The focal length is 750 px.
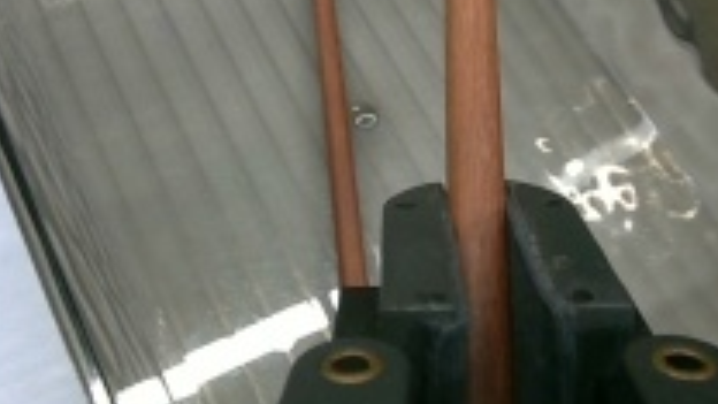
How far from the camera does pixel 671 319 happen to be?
0.621ft

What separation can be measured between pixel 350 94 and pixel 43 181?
0.270 ft

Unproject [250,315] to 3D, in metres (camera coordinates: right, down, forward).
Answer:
(-0.026, 0.027, 0.183)

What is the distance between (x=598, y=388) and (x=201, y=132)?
15.0 centimetres

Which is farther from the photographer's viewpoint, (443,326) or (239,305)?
(239,305)

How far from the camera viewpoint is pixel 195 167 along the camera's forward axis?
198 mm

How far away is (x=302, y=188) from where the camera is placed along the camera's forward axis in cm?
19.8

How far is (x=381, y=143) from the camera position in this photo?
20.4cm

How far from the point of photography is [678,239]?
7.78 inches

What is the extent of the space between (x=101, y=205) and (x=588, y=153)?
0.130 meters

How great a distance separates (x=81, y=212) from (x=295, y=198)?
5.3 centimetres

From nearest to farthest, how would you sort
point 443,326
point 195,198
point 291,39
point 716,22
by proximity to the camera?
point 443,326 < point 716,22 < point 195,198 < point 291,39

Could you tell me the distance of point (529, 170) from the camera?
0.666 feet

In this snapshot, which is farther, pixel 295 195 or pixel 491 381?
pixel 295 195

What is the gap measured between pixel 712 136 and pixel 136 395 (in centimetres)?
15.5

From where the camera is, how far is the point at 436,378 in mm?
78

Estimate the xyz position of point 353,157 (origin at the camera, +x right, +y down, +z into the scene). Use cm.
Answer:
(-0.1, -1.2, 20.2)

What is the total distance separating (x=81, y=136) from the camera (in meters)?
0.200

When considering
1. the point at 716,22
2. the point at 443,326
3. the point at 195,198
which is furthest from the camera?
the point at 195,198

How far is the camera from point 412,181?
200 mm

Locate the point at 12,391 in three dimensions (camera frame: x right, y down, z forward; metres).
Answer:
(-0.078, 0.043, 0.174)

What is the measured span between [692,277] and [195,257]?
0.424 feet

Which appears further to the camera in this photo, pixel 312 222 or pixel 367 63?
pixel 367 63
